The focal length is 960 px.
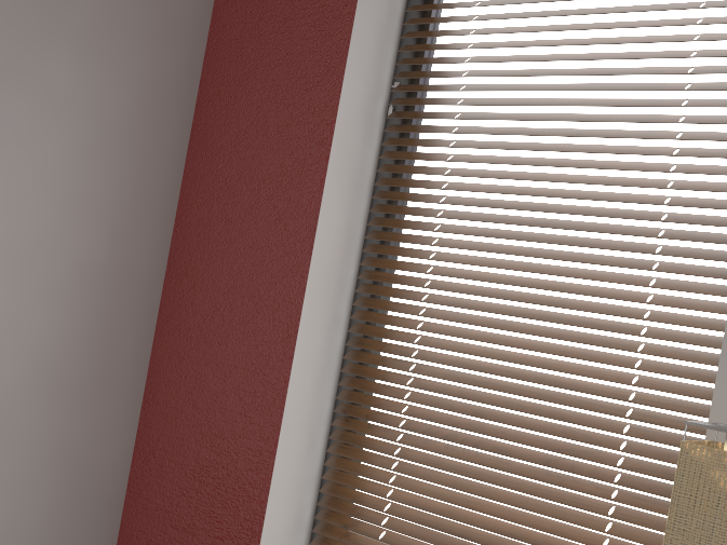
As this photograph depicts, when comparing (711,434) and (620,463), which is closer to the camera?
(711,434)

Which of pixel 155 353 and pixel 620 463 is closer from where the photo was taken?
pixel 620 463

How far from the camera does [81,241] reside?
2392mm

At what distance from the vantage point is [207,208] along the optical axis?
2583 millimetres

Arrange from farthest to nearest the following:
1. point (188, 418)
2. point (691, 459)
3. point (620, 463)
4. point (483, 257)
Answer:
point (188, 418), point (483, 257), point (620, 463), point (691, 459)

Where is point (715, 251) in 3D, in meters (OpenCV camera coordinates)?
(0.72, -0.04, 2.02)

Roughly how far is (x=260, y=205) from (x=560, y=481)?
1.01m

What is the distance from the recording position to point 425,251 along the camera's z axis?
2.40m

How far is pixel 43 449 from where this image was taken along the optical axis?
93.1 inches

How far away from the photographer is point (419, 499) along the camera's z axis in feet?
7.58

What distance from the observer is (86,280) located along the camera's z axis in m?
2.42

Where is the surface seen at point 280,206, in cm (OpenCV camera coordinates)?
(-21, -17, 244)

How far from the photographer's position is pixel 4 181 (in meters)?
2.19

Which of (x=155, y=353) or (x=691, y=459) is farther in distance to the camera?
(x=155, y=353)

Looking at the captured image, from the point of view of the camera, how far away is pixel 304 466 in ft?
7.99

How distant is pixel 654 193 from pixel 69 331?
1.44m

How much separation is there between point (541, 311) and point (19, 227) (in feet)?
4.06

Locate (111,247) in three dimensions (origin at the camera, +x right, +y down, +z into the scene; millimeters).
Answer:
(-660, -66, 2475)

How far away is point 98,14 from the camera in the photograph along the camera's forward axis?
7.75 feet

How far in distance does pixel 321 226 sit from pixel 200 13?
74 centimetres

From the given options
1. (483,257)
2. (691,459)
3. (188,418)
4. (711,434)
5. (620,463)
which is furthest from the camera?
(188,418)

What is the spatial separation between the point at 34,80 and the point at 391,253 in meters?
0.96

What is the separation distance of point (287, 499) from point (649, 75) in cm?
131
